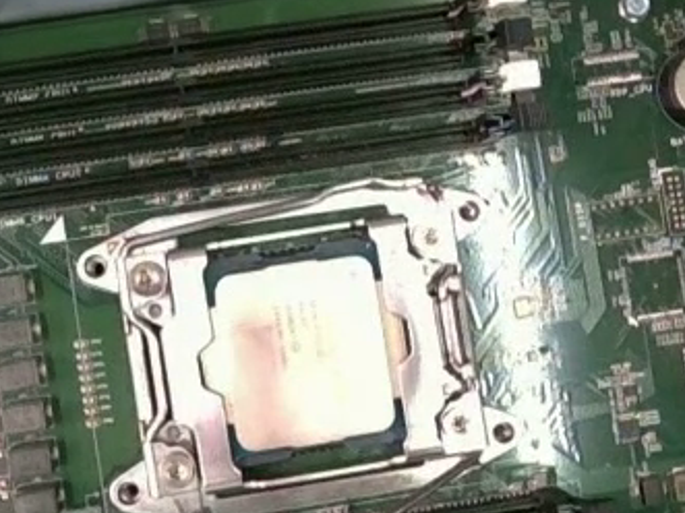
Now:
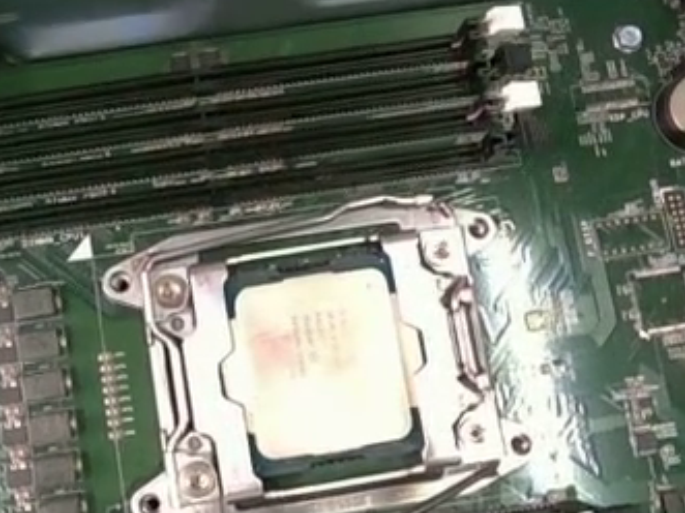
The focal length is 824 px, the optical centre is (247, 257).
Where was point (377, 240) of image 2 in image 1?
[363, 225]
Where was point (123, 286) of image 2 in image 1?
[98, 270]
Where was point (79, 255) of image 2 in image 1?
[52, 237]
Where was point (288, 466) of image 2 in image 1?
[268, 456]
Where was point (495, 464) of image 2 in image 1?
[477, 454]
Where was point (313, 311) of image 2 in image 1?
[296, 300]
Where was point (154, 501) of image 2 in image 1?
[132, 489]
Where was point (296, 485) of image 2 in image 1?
[277, 474]
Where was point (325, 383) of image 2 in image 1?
[308, 374]
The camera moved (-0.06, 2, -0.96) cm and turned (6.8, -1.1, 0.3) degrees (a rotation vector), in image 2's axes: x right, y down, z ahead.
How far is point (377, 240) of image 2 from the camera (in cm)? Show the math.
Match in image 1: (363, 225)
Lens distortion: small
Corrected for the turn = (363, 225) rotated by (-6.8, 1.1, -0.3) degrees = (380, 322)
Parallax in y = 322 - 240 = 82 px
Pixels from centre = 322 - 257 = 65 px
Depth = (focal length × move down - pixels from centre × move ahead) / parallax = (824 × 2 - 65 × (-0.96)) / 82 = (1648 - (-62.4)) / 82 = 1710.4 / 82 = 20.9 cm
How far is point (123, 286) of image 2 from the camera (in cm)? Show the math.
Match in image 1: (98, 270)
Lens distortion: small
Corrected for the turn = (98, 270) rotated by (-6.8, 1.1, -0.3) degrees = (113, 369)
Parallax in y = 369 - 286 = 83 px
Pixels from centre = 369 - 257 = 112 px
Depth = (focal length × move down - pixels from centre × move ahead) / parallax = (824 × 2 - 112 × (-0.96)) / 83 = (1648 - (-107.52)) / 83 = 1755.52 / 83 = 21.2 cm
